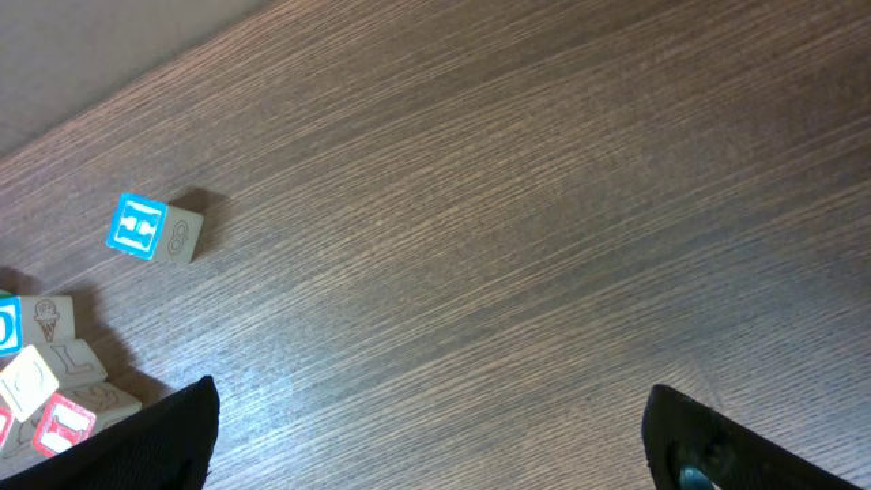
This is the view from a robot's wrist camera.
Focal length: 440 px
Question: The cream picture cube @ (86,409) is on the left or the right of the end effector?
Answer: Hmm, left.

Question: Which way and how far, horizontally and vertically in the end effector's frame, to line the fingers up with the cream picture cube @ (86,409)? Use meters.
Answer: It's 0.177 meters left and 0.099 meters down in the gripper's frame.

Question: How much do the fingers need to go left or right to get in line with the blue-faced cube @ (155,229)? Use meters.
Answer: My estimate is 0.144 meters left.

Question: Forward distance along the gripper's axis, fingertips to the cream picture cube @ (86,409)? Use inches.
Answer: Something like 3.7 inches.

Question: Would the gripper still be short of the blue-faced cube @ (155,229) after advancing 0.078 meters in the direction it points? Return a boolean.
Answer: true

